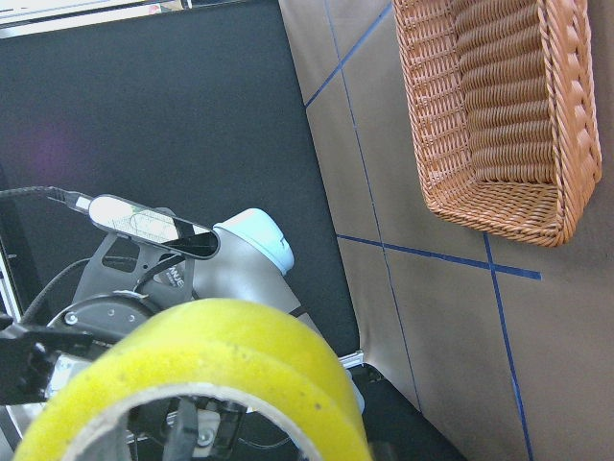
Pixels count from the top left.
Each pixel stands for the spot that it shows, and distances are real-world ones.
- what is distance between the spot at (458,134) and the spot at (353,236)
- about 653 millimeters
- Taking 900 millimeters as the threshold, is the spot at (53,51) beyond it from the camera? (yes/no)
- yes
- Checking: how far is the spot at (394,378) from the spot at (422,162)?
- about 761 millimeters
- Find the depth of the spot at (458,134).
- about 550 millimeters
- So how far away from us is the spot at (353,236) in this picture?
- about 1185 millimeters
